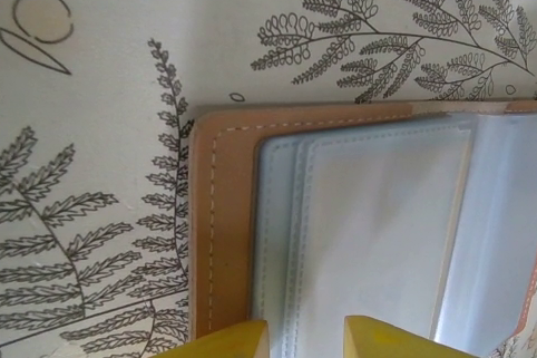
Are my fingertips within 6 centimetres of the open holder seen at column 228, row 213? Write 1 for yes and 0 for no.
1
